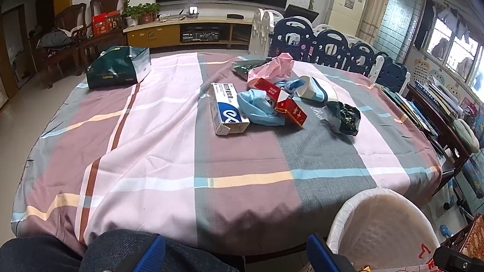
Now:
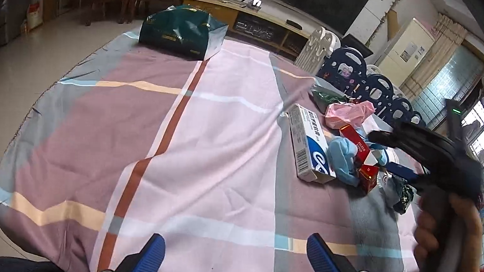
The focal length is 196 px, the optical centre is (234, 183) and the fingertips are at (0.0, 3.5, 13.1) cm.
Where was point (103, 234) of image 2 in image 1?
[80, 208]
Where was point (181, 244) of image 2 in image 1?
[123, 198]
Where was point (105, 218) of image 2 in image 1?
[80, 198]
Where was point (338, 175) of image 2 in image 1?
[253, 120]
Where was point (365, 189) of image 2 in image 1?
[295, 124]
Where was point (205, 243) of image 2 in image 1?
[139, 194]
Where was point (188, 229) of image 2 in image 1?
[126, 187]
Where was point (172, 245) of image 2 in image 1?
[117, 200]
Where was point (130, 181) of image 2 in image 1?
[91, 173]
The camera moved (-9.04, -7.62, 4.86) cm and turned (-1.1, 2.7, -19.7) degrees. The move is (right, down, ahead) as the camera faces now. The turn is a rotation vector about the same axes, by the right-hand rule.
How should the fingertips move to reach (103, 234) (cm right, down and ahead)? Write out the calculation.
In image 1: (80, 208)
Lens distortion: too large to triangulate
Estimated depth ≈ 11.9 cm
Right of the camera ≈ -9.8 cm
Down from the camera ≈ 3.8 cm
From the fingertips = (right, down, depth) − fingertips = (-9.8, 3.8, 11.9) − (0.0, 3.5, 13.1) = (-9.8, 0.3, -1.2) cm
Would closing now pinch that exact spot? no
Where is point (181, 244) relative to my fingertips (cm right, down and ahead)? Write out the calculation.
In image 1: (123, 198)
Lens distortion: too large to triangulate
Estimated depth ≈ 13.8 cm
Right of the camera ≈ -4.0 cm
Down from the camera ≈ 4.6 cm
From the fingertips = (right, down, depth) − fingertips = (-4.0, 4.6, 13.8) − (0.0, 3.5, 13.1) = (-4.0, 1.1, 0.7) cm
Would closing now pinch that exact spot? maybe
